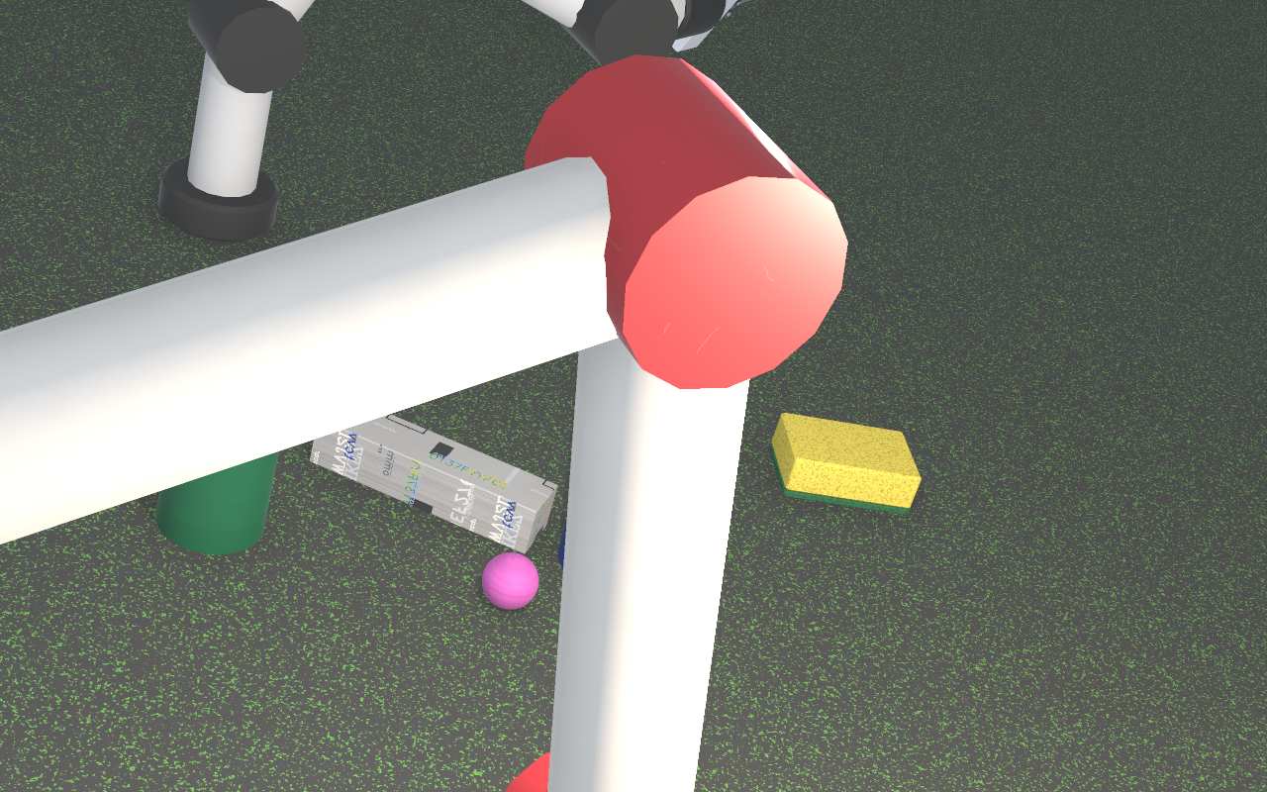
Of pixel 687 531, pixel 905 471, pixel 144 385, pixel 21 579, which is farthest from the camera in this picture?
pixel 905 471

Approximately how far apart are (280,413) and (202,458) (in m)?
0.030

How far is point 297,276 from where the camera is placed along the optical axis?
64.0cm

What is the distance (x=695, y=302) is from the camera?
2.177 ft

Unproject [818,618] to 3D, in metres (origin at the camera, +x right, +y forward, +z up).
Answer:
(0.138, 1.433, -0.166)

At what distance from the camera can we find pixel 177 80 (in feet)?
6.343

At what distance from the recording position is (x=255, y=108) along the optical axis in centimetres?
164.2

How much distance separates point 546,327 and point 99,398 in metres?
0.151

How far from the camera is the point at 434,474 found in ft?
4.599

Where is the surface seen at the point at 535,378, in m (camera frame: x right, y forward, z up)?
(-0.083, 1.621, 0.015)

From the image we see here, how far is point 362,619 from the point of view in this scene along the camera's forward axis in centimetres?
129.7

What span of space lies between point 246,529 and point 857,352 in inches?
27.56

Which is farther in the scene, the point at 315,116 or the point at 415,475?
the point at 315,116

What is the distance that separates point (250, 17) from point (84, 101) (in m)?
0.341

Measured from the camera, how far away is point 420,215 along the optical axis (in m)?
0.660

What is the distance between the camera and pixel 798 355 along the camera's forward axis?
1776 mm

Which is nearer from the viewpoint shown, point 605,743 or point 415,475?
point 605,743
